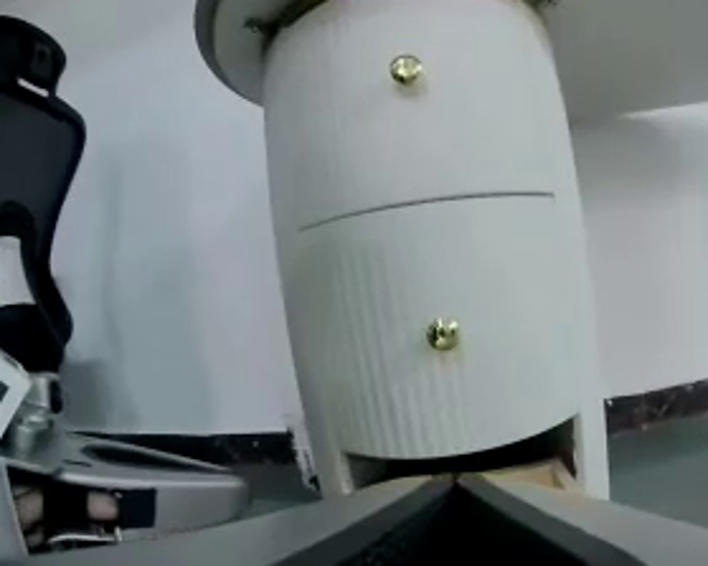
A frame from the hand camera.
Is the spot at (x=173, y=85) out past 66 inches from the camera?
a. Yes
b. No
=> b
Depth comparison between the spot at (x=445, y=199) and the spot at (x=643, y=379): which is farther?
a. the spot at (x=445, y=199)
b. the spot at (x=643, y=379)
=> b
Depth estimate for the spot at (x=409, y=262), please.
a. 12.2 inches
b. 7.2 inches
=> a
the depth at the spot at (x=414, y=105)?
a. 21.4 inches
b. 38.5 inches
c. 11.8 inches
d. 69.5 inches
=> c
